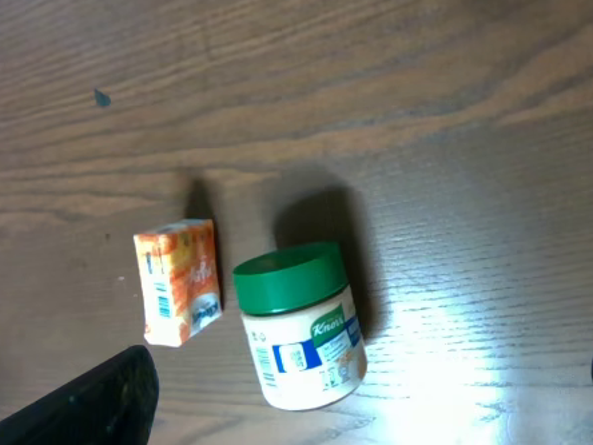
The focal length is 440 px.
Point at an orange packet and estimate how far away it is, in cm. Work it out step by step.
Location: (175, 249)
Edge pixels: (142, 287), (216, 279)
Apparent size = √((216 - 142)² + (287 - 279)²) = 74 px
Real size ≈ 4.8 cm
Distance = focal length · real size / apparent size = 440 · 4.8 / 74 = 28.5 cm
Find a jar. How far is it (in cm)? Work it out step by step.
Location: (291, 283)
Edge pixels: (249, 341), (355, 314)
Apparent size = √((355 - 249)² + (341 - 314)²) = 109 px
Real size ≈ 6.1 cm
Distance = focal length · real size / apparent size = 440 · 6.1 / 109 = 24.6 cm
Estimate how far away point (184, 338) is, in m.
0.285
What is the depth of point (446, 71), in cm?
24.5
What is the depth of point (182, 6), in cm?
28.2
